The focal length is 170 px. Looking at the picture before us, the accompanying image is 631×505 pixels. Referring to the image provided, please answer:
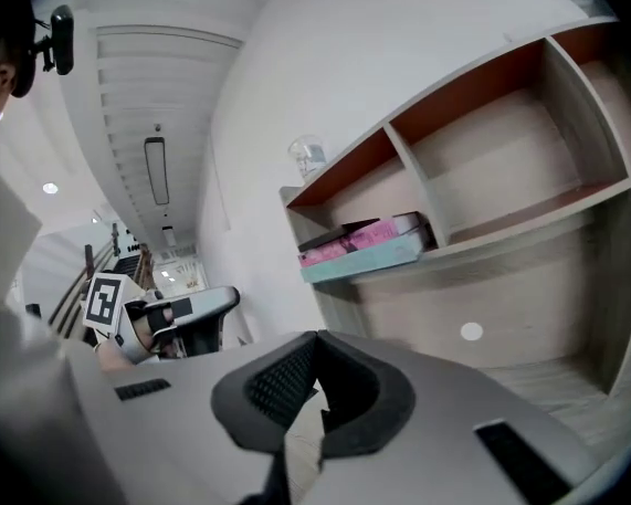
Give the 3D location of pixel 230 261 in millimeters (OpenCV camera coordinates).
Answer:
(-798, 85, 1466)

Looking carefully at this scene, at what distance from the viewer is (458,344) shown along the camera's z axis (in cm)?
29.1

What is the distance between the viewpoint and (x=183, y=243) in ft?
13.681

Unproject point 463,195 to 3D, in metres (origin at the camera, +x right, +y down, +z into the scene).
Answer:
(0.284, -0.109, 0.248)

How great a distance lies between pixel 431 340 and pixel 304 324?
553mm

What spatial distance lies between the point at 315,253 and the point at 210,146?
6.276ft

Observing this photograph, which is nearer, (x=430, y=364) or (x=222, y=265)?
(x=430, y=364)

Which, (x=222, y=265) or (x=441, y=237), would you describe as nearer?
(x=441, y=237)

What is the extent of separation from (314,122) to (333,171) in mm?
288

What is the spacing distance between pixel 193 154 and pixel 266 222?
6.478 ft

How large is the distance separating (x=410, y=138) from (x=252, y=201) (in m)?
0.815

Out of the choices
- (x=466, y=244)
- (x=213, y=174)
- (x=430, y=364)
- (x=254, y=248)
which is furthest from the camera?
(x=213, y=174)

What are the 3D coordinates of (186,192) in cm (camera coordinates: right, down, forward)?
(-221.9, -101.9, 235.1)

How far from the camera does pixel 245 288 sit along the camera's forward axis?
4.233 ft

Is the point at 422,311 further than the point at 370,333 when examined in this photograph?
No

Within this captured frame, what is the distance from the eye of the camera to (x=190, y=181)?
2.152 metres

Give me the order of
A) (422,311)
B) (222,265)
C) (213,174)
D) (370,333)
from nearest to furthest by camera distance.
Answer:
(422,311) < (370,333) < (213,174) < (222,265)

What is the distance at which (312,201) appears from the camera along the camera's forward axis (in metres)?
0.464

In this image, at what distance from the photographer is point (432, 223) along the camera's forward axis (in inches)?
7.90

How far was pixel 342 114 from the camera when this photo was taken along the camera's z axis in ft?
1.257

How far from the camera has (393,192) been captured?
13.80 inches

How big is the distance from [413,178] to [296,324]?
0.801 meters

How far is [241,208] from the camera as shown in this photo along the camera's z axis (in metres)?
1.009
